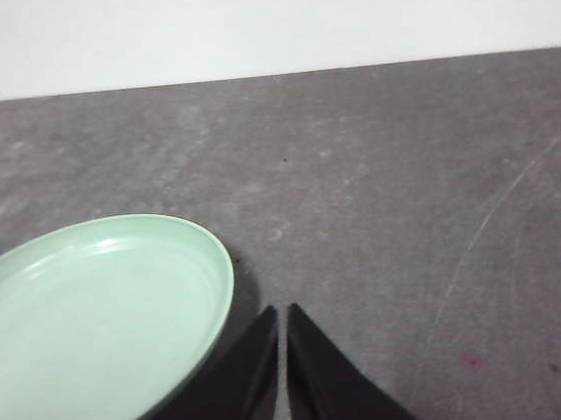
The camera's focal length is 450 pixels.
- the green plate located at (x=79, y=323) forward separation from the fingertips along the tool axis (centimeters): 15.1
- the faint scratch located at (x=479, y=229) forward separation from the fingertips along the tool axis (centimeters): 19.8
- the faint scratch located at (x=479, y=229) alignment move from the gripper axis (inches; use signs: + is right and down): +5.6, +2.4
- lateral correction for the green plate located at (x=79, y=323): left
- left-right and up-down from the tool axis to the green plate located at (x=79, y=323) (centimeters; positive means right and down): -13.3, +10.7
